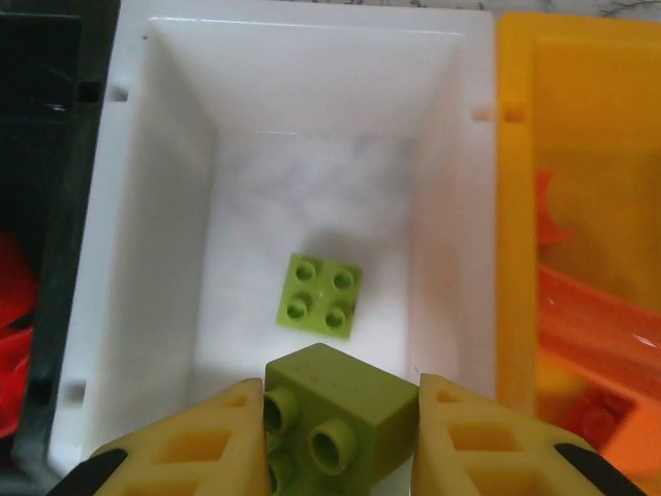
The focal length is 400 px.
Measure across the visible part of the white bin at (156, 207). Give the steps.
Real size ≈ 11.7 cm
Edge pixels: (85, 236), (494, 236)
Size in pixels = 494 - 85 = 409 px
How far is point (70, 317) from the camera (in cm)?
11.2
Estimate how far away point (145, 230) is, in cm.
13.1
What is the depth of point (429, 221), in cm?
15.9
